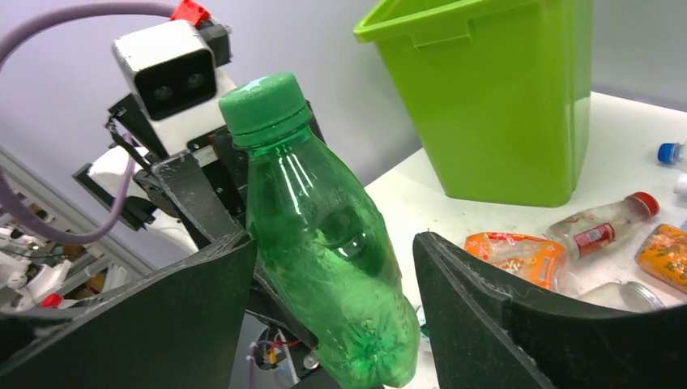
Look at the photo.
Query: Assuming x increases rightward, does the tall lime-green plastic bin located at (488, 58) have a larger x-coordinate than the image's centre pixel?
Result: Yes.
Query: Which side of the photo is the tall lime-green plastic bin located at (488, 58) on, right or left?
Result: Right.
